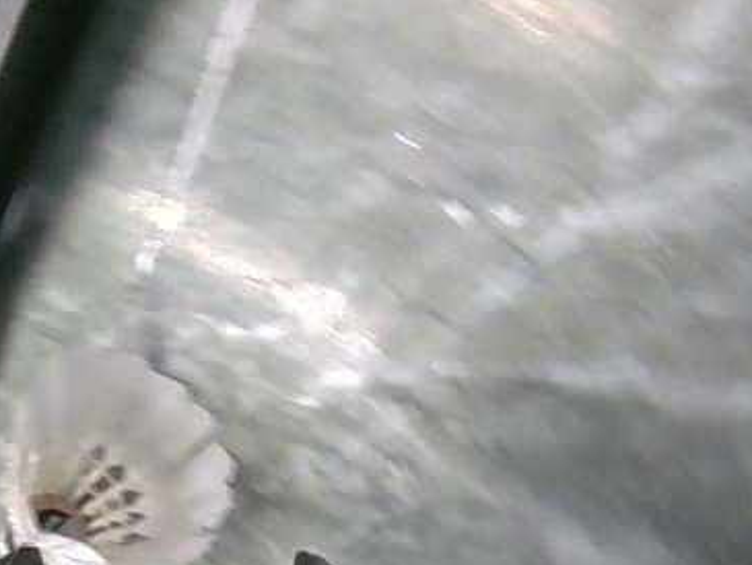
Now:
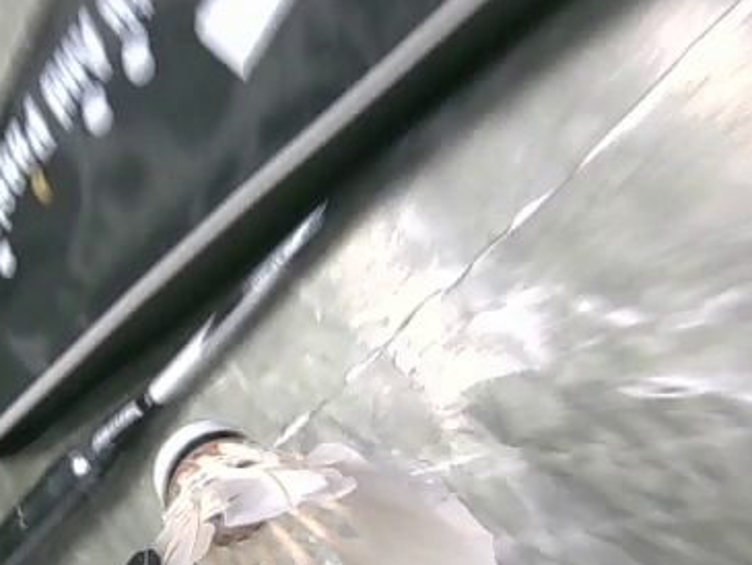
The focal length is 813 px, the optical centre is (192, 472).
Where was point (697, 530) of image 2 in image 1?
[419, 512]
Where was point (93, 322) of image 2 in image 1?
out of view
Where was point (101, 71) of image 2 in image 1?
out of view
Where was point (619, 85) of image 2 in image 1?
[170, 98]
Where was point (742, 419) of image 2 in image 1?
[410, 389]
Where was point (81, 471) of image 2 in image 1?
out of view
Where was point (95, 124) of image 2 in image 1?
out of view
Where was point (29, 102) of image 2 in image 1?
out of view
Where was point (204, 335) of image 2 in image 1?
out of view
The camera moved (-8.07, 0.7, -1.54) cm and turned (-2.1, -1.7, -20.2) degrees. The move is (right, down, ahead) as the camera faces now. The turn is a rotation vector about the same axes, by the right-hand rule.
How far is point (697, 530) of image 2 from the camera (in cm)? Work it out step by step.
In image 1: (419, 512)
Lens distortion: small
With the camera's turn undone = (419, 512) rotated by (2.1, 1.7, 20.2) degrees = (421, 564)
Disparity in x = 421 - 697 = -276 px
Pixels from centre = 421 - 192 = 229 px
Depth = (focal length × move right - pixels from centre × move ahead) / disparity = (813 × (-8.07) - 229 × (-1.54)) / (-276) = (-6560.91 - (-352.66)) / (-276) = -6208.25 / (-276) = 22.5 cm
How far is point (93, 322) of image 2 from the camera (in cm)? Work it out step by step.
In image 1: out of view, so can't triangulate
Estimated depth ≈ 31.3 cm
